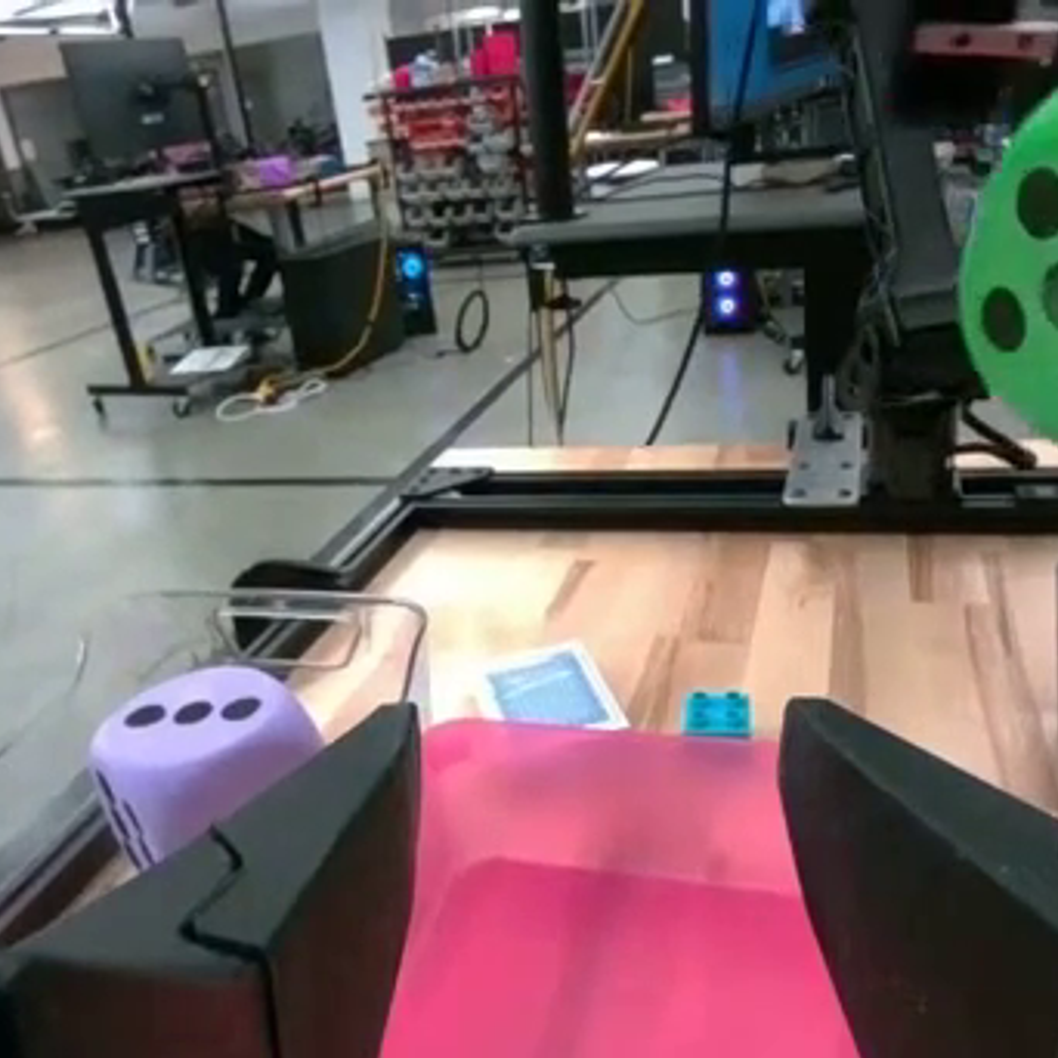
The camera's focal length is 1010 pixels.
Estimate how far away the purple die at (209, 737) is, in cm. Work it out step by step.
True span ≈ 8.5 cm
Edge pixels: (107, 808), (283, 687)
Span in pixels = √((283 - 107)² + (808 - 687)²) = 214 px
Distance from the camera = focal length × true span / span in pixels = 1010 × 8.5 / 214 = 40.1 cm
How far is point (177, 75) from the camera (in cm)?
417.2
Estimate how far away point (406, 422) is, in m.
3.879
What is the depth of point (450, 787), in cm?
42.2
